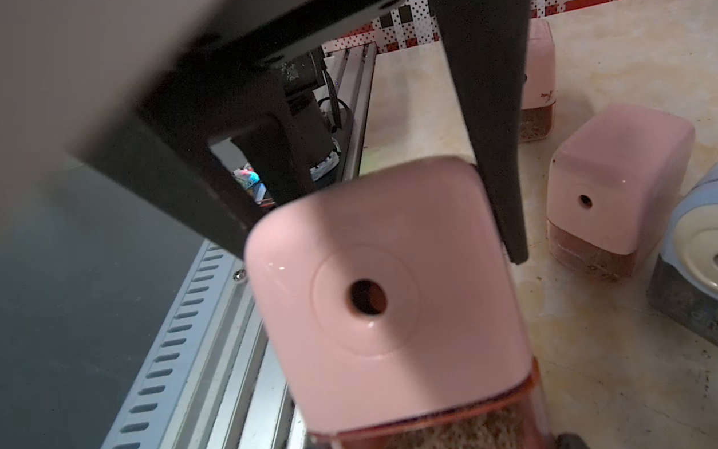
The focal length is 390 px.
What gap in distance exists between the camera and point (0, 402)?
32.2 cm

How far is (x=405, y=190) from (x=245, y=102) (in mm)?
69

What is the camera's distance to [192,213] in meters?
0.100

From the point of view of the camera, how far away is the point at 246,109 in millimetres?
122

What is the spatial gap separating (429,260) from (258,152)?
0.087m

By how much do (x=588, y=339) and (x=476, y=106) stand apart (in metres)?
0.178

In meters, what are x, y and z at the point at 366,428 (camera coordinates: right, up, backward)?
(0.002, -0.040, -0.080)

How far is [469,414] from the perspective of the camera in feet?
0.239

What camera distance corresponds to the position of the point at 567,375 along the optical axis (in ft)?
0.610

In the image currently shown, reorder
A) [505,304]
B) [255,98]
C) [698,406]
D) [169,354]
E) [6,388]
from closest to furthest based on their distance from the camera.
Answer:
1. [505,304]
2. [255,98]
3. [698,406]
4. [169,354]
5. [6,388]

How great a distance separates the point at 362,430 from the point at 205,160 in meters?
0.066

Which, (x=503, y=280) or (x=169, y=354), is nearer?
(x=503, y=280)

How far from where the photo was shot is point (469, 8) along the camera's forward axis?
6.8 centimetres

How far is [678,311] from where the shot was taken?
0.569 ft

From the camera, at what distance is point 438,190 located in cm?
7.2

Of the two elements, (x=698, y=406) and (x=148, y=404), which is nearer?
(x=698, y=406)

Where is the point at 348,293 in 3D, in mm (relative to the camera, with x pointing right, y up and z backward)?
(-1, -13, -77)

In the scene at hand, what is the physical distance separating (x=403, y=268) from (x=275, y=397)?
0.202m

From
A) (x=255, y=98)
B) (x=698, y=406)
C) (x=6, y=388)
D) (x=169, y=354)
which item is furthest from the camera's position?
(x=6, y=388)

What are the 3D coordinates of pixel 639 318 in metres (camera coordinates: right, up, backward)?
(0.162, -0.050, -0.192)

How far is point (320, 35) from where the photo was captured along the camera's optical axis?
11.8 centimetres

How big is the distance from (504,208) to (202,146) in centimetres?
7.2

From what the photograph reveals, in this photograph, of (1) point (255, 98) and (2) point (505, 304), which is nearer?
(2) point (505, 304)
